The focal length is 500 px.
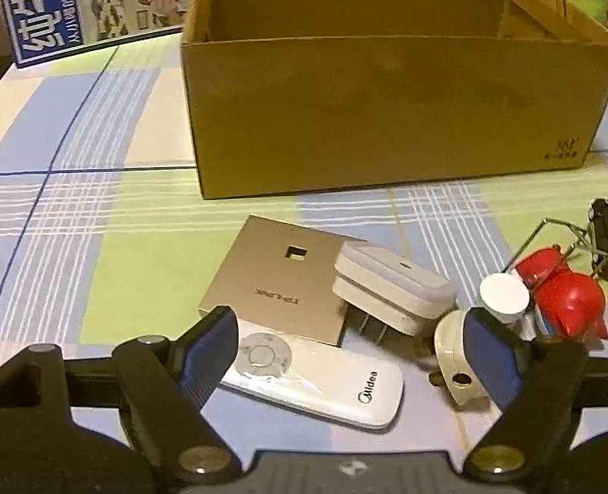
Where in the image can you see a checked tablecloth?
[50,239]

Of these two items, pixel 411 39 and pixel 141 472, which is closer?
pixel 141 472

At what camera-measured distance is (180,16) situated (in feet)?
1.831

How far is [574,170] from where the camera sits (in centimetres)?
40.5

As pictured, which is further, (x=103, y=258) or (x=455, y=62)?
(x=103, y=258)

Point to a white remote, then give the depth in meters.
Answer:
(319,376), 0.260 meters

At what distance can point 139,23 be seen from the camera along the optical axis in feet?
1.785

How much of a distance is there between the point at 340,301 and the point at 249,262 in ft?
0.212

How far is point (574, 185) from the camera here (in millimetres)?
390

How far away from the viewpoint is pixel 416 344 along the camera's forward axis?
289mm

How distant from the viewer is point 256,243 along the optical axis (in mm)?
334

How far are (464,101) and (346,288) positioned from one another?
0.164m

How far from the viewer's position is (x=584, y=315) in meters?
0.253

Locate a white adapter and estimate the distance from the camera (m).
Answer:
(392, 286), 0.254 m

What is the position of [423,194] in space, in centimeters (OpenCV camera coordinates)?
(9.3, -4.1, 38.3)

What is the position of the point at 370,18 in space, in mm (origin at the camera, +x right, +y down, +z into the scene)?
(67, -240, 485)

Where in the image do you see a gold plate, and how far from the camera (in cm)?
[272, 279], 31.3 cm

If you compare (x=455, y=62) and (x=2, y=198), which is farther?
(x=2, y=198)

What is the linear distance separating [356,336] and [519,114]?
0.685ft

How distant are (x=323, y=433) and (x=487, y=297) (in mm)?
119

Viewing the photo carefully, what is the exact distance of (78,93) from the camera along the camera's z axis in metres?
0.479
